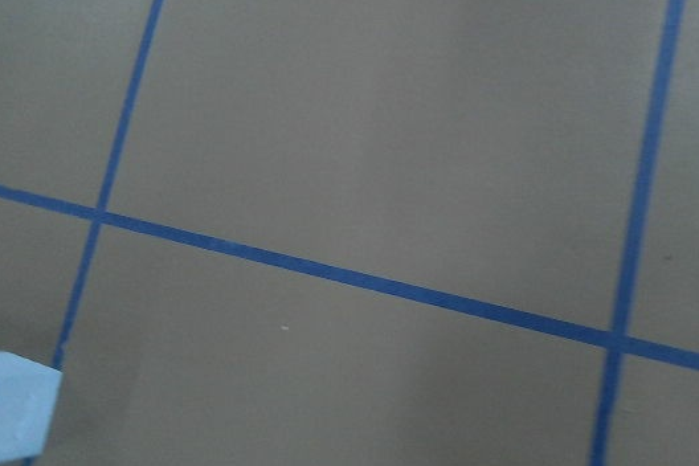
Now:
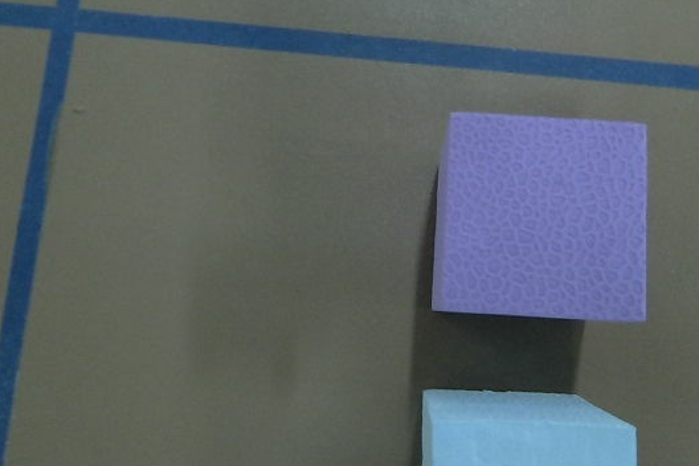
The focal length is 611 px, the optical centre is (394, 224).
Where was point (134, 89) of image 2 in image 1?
[627, 391]
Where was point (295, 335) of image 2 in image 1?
out of view
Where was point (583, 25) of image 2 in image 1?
out of view
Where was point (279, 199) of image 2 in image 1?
out of view
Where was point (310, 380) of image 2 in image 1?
out of view
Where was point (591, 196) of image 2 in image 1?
out of view
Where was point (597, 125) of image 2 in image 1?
out of view
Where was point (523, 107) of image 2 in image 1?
out of view
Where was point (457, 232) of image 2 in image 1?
out of view
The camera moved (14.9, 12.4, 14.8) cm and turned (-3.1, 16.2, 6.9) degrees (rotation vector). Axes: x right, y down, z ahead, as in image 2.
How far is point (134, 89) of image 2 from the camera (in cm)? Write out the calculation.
In image 1: (627, 391)
Lens distortion: small
Without the rotation = (627, 391) rotated by (3.1, -16.2, -6.9) degrees = (457, 329)
Disparity in x = 457 - 134 = 323 px
Pixels from centre = 457 - 394 = 63 px
Depth = (focal length × move right - pixels from centre × move ahead) / disparity = (611 × 14.9 - 63 × 14.8) / 323 = (9103.9 - 932.4) / 323 = 8171.5 / 323 = 25.3 cm
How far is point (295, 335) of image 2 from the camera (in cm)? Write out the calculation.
In image 1: out of view, so can't triangulate
Depth ≈ 24.0 cm
